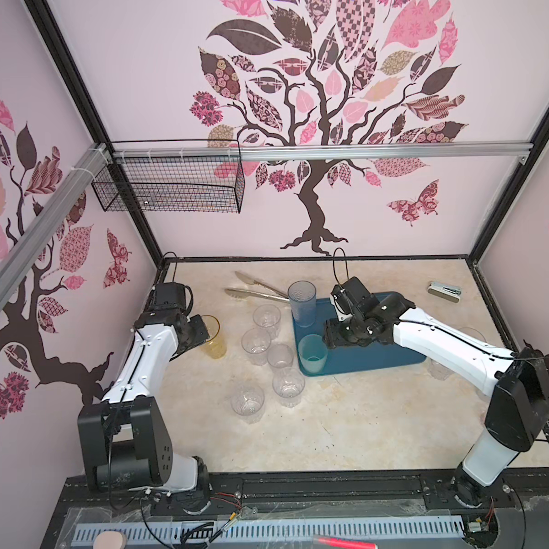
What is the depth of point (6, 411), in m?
0.630
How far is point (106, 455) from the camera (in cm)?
44.1
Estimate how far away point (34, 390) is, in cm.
69.4
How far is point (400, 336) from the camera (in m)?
0.578
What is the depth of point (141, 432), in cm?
42.6
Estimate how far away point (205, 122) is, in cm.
88.7
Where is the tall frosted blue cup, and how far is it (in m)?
(302, 293), 1.012 m
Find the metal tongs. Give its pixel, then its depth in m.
(261, 289), 1.137 m
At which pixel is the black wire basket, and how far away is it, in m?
(208, 185), 0.822 m
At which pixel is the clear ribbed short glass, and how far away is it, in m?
(247, 400), 0.886 m
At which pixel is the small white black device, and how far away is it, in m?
(452, 293), 1.107 m
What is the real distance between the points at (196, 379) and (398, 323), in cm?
63.0
